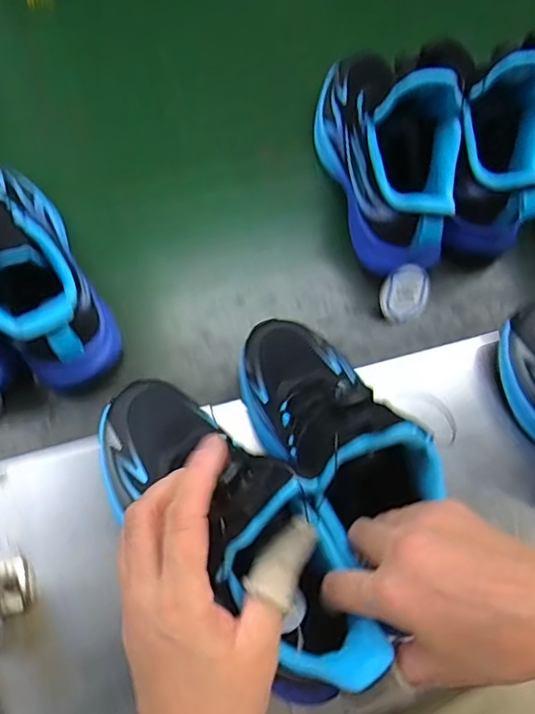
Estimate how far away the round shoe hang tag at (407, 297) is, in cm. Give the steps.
Opposite edges: (404, 265), (404, 322)
Real size across the view: about 5.1 cm
Apparent size = 322 - 265 = 57 px
Focal length: about 540 px
Distance from the camera = focal length * real size / apparent size = 540 * 5.1 / 57 = 48.3 cm
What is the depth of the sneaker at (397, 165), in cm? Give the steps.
Opposite edges: (379, 56), (380, 276)
Real size across the view: about 19.2 cm
Apparent size = sqrt((380 - 379)^2 + (276 - 56)^2) = 220 px
Distance from the camera = focal length * real size / apparent size = 540 * 19.2 / 220 = 47.1 cm
